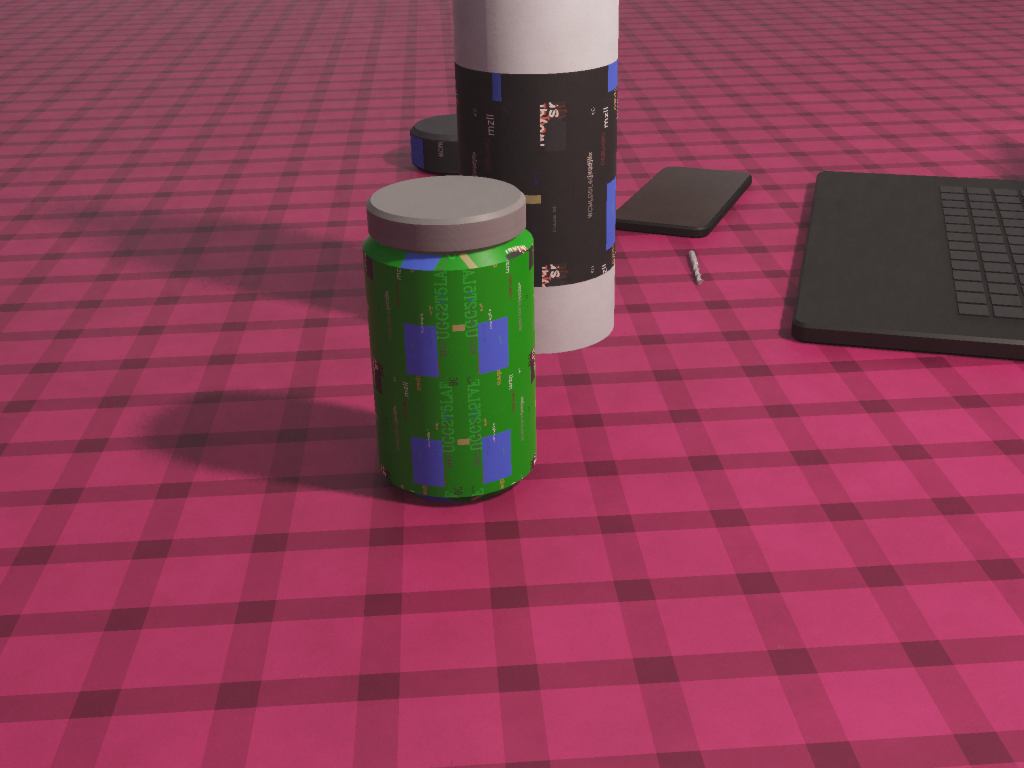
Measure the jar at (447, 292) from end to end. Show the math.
Actual size ≈ 14.1 cm
Opposite edges: (446, 176), (451, 501)
Apparent size = √((451 - 446)² + (501 - 176)²) = 325 px
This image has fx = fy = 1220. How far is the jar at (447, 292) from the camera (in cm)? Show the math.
Distance = focal length · actual size / apparent size = 1220 · 14.1 / 325 = 52.9 cm
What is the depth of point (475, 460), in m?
0.524
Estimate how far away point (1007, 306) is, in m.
0.700
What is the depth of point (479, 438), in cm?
52.0
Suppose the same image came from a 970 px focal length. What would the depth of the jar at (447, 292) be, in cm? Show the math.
Distance = focal length · actual size / apparent size = 970 · 14.1 / 325 = 42.1 cm
